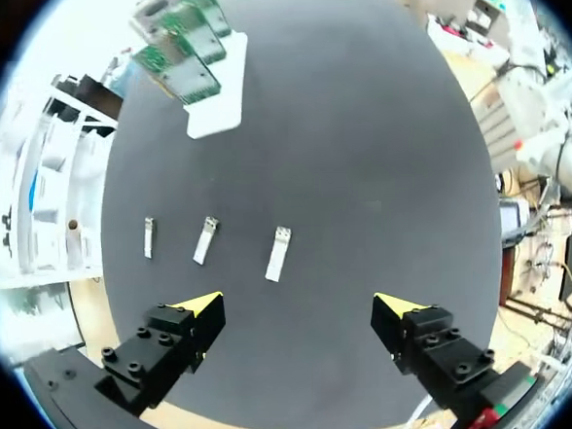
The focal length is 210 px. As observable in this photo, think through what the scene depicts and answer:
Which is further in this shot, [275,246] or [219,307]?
[275,246]

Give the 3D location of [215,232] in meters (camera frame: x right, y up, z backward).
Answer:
(-0.084, -0.021, -0.233)

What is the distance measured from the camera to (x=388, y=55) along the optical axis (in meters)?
0.219

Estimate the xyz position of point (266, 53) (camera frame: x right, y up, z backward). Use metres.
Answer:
(-0.036, 0.261, -0.256)

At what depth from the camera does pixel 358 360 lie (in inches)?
7.28

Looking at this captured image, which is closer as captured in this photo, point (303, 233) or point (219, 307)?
point (219, 307)

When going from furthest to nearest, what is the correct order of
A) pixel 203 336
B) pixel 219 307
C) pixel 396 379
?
pixel 396 379 → pixel 219 307 → pixel 203 336

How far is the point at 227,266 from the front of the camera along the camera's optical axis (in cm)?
22.6

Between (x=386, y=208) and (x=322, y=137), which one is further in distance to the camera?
(x=322, y=137)

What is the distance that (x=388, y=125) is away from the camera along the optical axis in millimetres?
209

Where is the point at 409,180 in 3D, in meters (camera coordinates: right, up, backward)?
(0.138, 0.040, -0.199)

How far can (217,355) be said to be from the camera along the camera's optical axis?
8.54 inches

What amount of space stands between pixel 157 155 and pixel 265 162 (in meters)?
0.188

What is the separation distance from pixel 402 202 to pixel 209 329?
0.696 feet

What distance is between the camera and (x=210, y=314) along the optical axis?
9.1 cm

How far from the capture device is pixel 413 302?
0.598 feet

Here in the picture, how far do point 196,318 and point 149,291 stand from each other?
25.2cm

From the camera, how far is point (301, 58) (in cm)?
24.3

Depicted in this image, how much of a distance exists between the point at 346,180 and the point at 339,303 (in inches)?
5.26

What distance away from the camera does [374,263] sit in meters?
0.197

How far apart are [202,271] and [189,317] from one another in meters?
0.174

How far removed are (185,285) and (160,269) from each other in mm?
51

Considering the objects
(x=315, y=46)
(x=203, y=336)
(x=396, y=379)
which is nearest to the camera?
(x=203, y=336)
